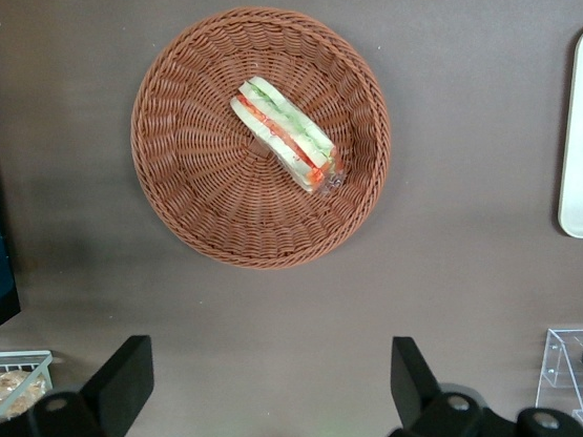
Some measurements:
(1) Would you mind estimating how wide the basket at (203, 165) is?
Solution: The estimated width of the basket at (203, 165) is 290 millimetres.
